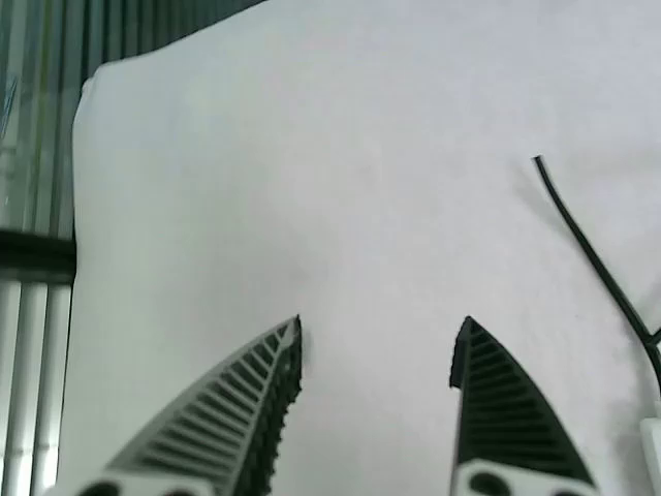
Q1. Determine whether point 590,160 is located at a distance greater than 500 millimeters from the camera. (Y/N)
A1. N

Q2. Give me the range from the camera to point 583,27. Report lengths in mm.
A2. That's 257 millimeters.

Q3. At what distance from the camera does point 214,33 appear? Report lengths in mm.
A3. Depth: 388 millimeters.

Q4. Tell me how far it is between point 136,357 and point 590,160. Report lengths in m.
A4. My estimate is 0.352 meters.

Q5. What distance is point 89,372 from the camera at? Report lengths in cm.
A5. Maybe 40.8 centimeters.

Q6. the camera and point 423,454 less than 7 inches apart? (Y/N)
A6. N

